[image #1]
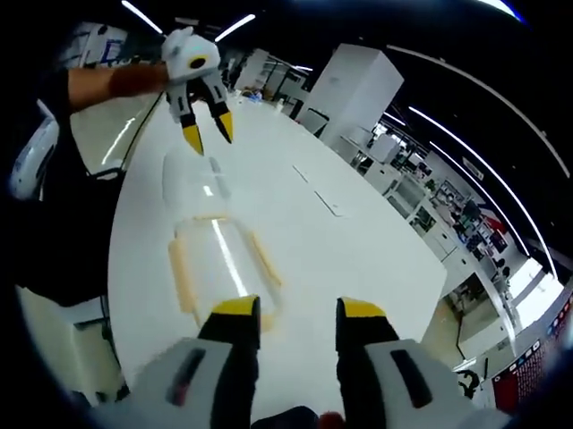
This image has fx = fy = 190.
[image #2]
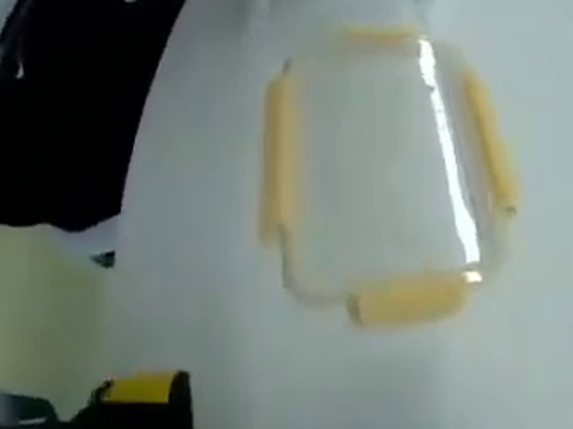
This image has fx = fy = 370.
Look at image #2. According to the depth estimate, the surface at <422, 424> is eighteen centimetres from the camera.
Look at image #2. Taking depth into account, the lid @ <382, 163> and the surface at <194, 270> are fourteen centimetres apart.
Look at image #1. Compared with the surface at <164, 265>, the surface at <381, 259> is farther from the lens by twenty-nine centimetres.
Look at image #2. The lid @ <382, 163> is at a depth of twenty-four centimetres.
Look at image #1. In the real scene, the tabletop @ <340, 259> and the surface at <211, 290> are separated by thirty centimetres, point to point.
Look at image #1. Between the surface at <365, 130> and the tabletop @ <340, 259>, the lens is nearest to the tabletop @ <340, 259>.
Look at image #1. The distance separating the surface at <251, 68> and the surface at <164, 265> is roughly seven hundred forty-seven centimetres.
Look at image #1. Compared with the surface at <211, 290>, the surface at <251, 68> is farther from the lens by four hundred eighty-eight centimetres.
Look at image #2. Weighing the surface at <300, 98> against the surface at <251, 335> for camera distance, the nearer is the surface at <251, 335>.
